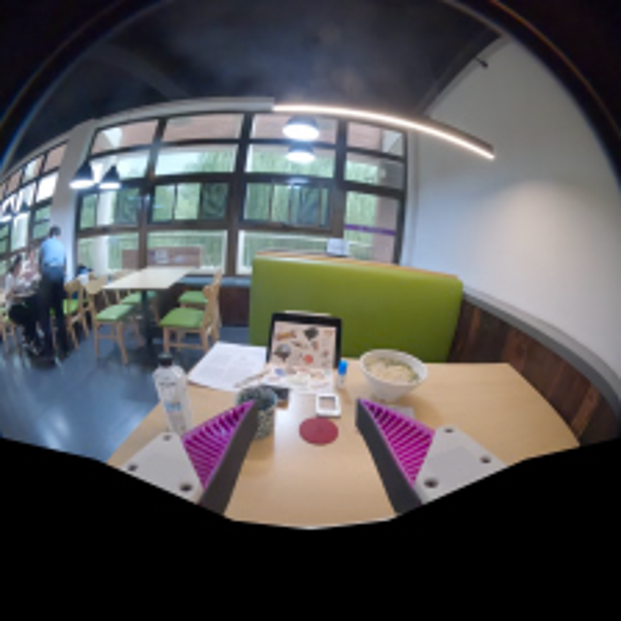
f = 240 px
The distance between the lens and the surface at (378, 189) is 286 centimeters.
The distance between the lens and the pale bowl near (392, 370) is 70 centimeters.
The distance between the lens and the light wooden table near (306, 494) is 33 centimeters.
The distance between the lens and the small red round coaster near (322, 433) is 50 centimeters.
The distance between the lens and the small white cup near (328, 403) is 61 centimeters.
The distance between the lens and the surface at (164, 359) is 39 centimeters.
